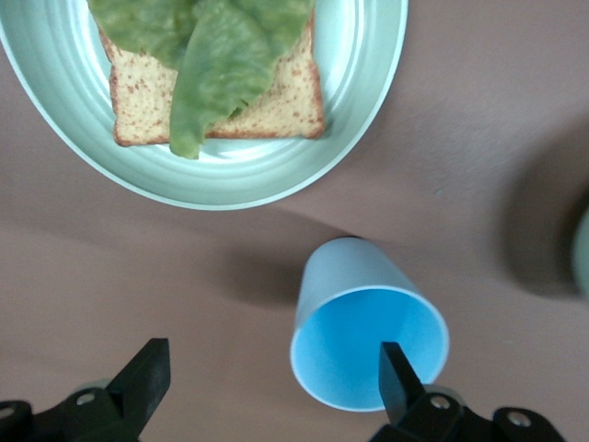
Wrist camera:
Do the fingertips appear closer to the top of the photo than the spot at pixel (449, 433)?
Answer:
Yes.
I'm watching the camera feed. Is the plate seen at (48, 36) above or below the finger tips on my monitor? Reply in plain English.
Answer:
In the image, the plate seen at (48, 36) is above the finger tips.
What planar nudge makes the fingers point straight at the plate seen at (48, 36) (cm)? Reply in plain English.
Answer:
Translate 11.7 cm to the left and 15.6 cm up.
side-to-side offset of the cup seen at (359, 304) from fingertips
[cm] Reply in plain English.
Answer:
About 5.4 cm to the right, I think.
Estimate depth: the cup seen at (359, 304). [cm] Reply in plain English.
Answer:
25.5 cm or so.
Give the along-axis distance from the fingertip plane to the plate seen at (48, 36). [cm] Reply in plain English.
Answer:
The plate seen at (48, 36): 3.0 cm.
